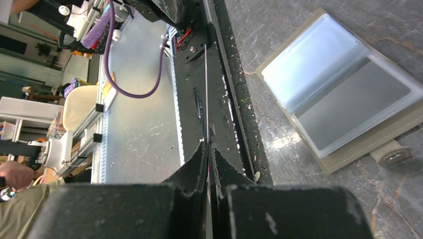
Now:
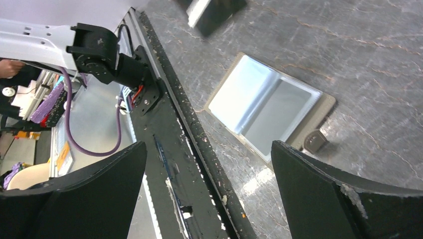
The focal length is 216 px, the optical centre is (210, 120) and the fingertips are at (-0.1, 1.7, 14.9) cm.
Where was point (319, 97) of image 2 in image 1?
[421, 97]
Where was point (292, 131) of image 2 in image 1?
[364, 131]
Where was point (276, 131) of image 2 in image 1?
[341, 124]
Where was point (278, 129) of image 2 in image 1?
[345, 122]
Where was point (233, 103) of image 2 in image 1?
[294, 75]
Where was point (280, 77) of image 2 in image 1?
[367, 54]
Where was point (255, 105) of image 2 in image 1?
[322, 84]
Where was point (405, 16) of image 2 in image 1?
out of view
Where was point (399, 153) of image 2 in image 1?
out of view
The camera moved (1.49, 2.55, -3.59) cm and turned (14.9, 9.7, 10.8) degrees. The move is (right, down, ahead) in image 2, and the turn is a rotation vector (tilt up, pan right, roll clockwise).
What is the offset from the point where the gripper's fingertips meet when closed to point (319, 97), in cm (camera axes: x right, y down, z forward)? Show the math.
In image 1: (421, 97)
Lens distortion: small
With the camera's turn undone = (421, 97) rotated by (-14.9, -9.7, -10.8) degrees = (355, 122)
Disparity in x = 355 - 319 = 36 px
Pixels from centre = 355 - 210 = 145 px
Depth = (focal length × move right - pixels from centre × move ahead) / disparity = (216 × 1.49 - 145 × (-3.59)) / 36 = (321.84 - (-520.55)) / 36 = 842.39 / 36 = 23.4 cm
Right of the camera = (x - centre x) × depth / focal length = (319 - 210) × 23.4 / 216 = 11.8 cm
Down from the camera = (y - centre y) × depth / focal length = (97 - 120) × 23.4 / 216 = -2.5 cm
Offset = (right, down, depth) - fingertips = (11.8, -2.5, 23.4) - (-0.1, 1.7, 14.9) = (11.9, -4.2, 8.5) cm
Between the fingers? no
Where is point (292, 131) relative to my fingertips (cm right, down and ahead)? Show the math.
In image 1: (364, 131)
Lens distortion: small
With the camera's turn undone = (364, 131) rotated by (-14.9, -9.7, -10.8) degrees = (322, 161)
Disparity in x = 322 - 292 = 30 px
Pixels from centre = 322 - 210 = 112 px
Depth = (focal length × move right - pixels from centre × move ahead) / disparity = (216 × 1.49 - 112 × (-3.59)) / 30 = (321.84 - (-402.08)) / 30 = 723.92 / 30 = 24.1 cm
Right of the camera = (x - centre x) × depth / focal length = (292 - 210) × 24.1 / 216 = 9.1 cm
Down from the camera = (y - centre y) × depth / focal length = (131 - 120) × 24.1 / 216 = 1.2 cm
Offset = (right, down, depth) - fingertips = (9.1, 1.2, 24.1) - (-0.1, 1.7, 14.9) = (9.2, -0.5, 9.2) cm
Between the fingers? no
